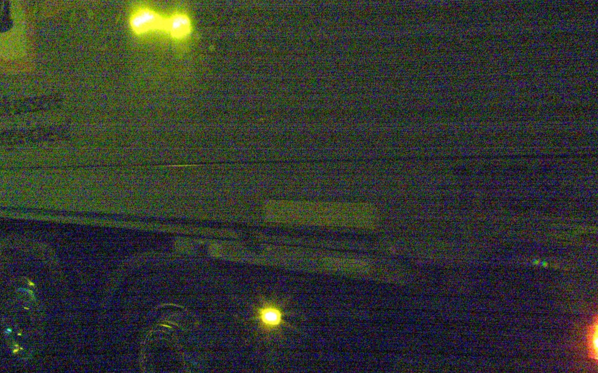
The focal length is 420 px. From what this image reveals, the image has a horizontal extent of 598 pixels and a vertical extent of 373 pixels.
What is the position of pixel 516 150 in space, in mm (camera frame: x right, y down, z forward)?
(606, -100, 1236)

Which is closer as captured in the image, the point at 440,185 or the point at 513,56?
the point at 513,56

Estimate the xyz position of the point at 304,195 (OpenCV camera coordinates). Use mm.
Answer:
(22, 33, 1731)

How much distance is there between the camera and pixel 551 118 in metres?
1.25

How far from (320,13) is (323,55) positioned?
0.24 m

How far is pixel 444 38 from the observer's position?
1340 mm

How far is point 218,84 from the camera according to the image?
185 cm

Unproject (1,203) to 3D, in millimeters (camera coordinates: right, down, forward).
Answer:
(-2068, 116, 2747)

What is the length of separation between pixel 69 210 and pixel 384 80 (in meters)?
1.97

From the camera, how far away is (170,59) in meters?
2.03

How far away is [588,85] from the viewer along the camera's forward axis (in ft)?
3.96

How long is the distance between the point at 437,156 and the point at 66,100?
2139 millimetres

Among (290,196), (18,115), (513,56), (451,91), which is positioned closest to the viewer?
(513,56)

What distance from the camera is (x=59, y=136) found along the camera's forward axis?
234cm

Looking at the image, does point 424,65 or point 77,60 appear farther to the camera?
point 77,60

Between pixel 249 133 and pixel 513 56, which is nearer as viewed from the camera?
pixel 513 56

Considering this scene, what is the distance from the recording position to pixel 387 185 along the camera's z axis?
5.03ft

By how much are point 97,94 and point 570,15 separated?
85.2 inches

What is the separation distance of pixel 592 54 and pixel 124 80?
6.60ft

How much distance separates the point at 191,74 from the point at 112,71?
0.59 metres

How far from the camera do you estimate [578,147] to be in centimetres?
121

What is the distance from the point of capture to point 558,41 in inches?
47.9

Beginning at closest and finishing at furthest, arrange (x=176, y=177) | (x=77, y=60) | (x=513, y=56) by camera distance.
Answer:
(x=513, y=56), (x=176, y=177), (x=77, y=60)
